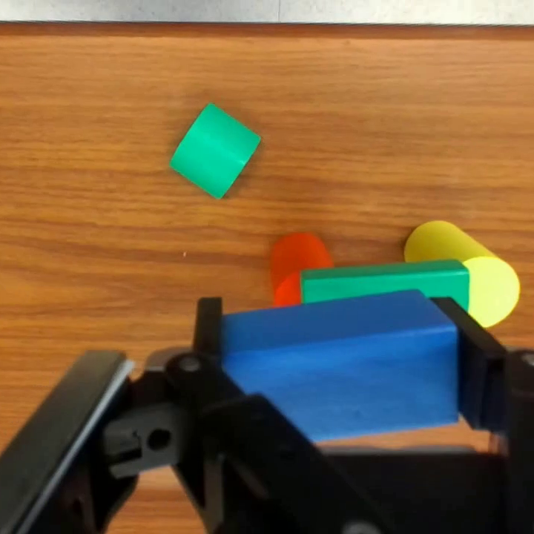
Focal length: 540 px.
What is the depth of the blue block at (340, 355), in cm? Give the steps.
True size ≈ 3.7 cm
Edge pixels: (334, 300), (351, 438)
Size in the image = sqrt((351 - 334)^2 + (438 - 300)^2) = 139 px
Depth = focal length * true size / size in the image = 540 * 3.7 / 139 = 14.4 cm
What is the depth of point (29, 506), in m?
0.08
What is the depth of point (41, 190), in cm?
27.8
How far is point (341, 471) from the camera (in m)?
0.08
